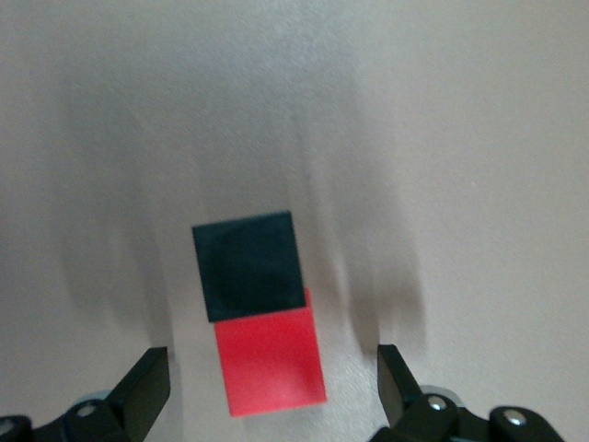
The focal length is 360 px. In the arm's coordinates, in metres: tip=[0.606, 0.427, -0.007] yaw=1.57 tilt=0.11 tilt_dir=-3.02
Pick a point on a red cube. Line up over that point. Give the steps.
Red cube: pixel (270, 366)
Going straight down, the gripper lands at: (273, 352)
Error right in the picture ≈ 0.001 m
Error up in the picture ≈ 0.002 m
Picture right, in the arm's axes = (cos(yaw), sin(yaw)) = (cos(1.57), sin(1.57)) = (0.001, 1.000)
Picture up, in the arm's axes = (-sin(yaw), cos(yaw)) = (-1.000, 0.001)
Move = error right * picture right + error up * picture up = 0.001 * (0.001, 1.000) + 0.002 * (-1.000, 0.001) = (-0.002, 0.001) m
Target = tip + move = (0.606, 0.427) + (-0.002, 0.001) = (0.604, 0.428) m
Length of the move = sqrt((-0.002)^2 + 0.001^2) = 0.002 m
Lined up before the move (within 0.02 m)? 0.002 < 0.02, so yes
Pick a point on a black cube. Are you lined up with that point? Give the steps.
Black cube: pixel (249, 264)
Going straight down, the gripper lands at: (273, 352)
Error right in the picture ≈ -0.005 m
Error up in the picture ≈ 0.045 m
Picture right, in the arm's axes = (cos(yaw), sin(yaw)) = (cos(1.57), sin(1.57)) = (0.001, 1.000)
Picture up, in the arm's axes = (-sin(yaw), cos(yaw)) = (-1.000, 0.001)
Move = error right * picture right + error up * picture up = -0.005 * (0.001, 1.000) + 0.045 * (-1.000, 0.001) = (-0.045, -0.005) m
Target = tip + move = (0.606, 0.427) + (-0.045, -0.005) = (0.561, 0.422) m
Length of the move = sqrt((-0.045)^2 + (-0.005)^2) = 0.045 m
Lined up (within 0.02 m)? 0.045 >= 0.02, so no
